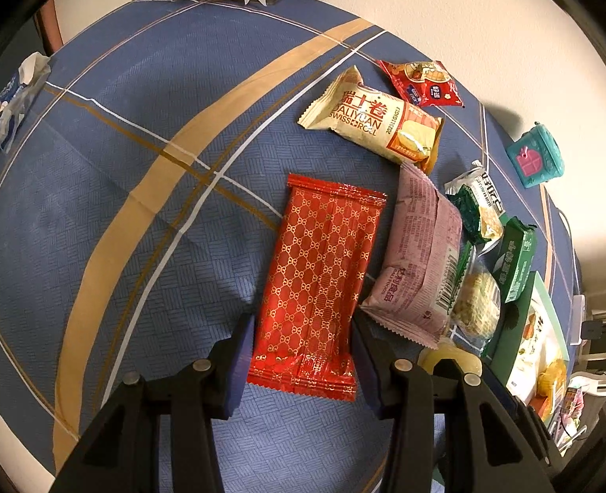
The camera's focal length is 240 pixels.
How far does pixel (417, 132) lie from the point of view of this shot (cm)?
14.2 cm
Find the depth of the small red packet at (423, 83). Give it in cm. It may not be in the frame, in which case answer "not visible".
17.8 cm
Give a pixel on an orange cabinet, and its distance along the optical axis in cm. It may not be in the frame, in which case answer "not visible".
not visible
